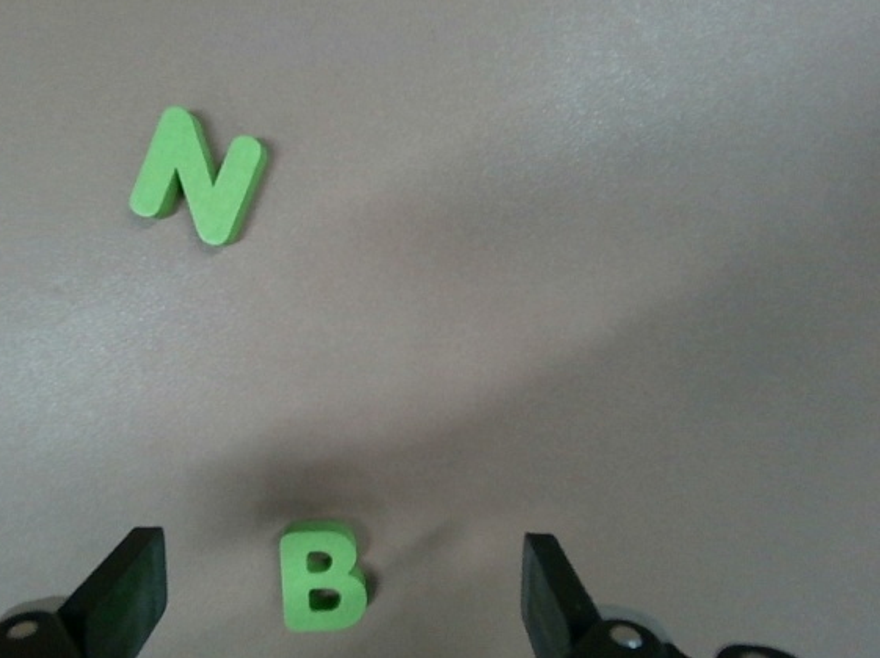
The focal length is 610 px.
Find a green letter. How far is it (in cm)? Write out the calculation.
Position in the image: (323, 588)
Edge pixels: (320, 522), (326, 630)
Size in the image = sqrt((326 - 320)^2 + (630 - 522)^2) = 108 px
True size: about 3.3 cm
Distance from the camera = focal length * true size / size in the image = 610 * 3.3 / 108 = 18.6 cm
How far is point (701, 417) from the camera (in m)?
0.18
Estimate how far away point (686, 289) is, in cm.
18.0
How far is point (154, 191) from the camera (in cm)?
16.9
